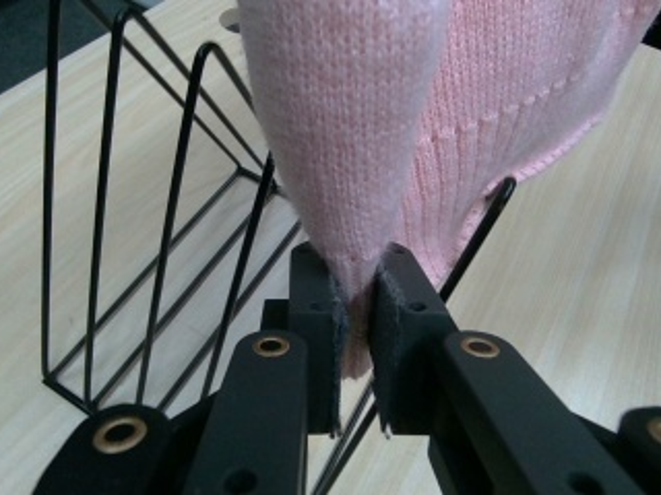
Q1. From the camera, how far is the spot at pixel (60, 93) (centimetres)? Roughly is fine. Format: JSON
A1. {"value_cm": 37}

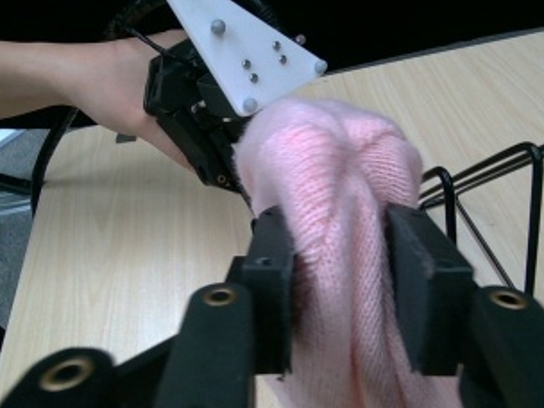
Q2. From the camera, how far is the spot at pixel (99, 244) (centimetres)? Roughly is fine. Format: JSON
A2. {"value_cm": 35}

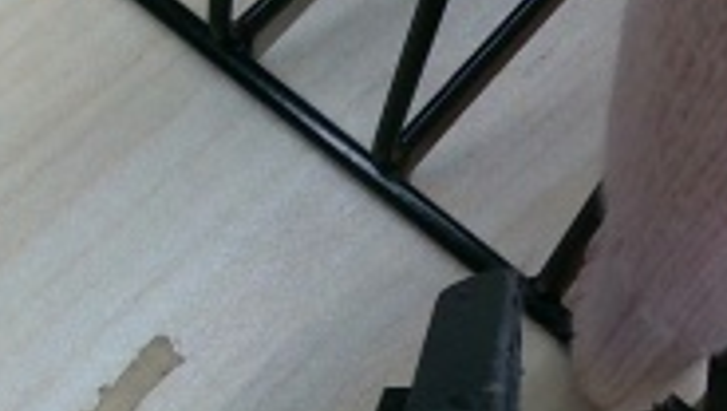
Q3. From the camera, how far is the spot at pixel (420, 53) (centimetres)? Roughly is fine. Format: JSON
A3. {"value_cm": 12}

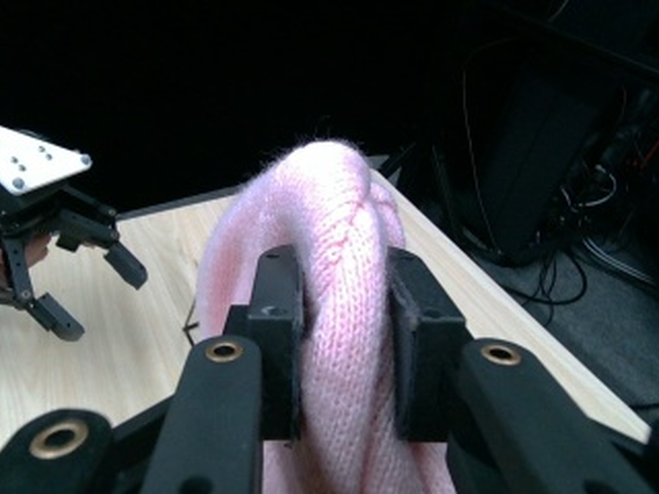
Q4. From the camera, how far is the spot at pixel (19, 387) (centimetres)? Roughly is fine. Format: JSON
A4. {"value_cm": 40}

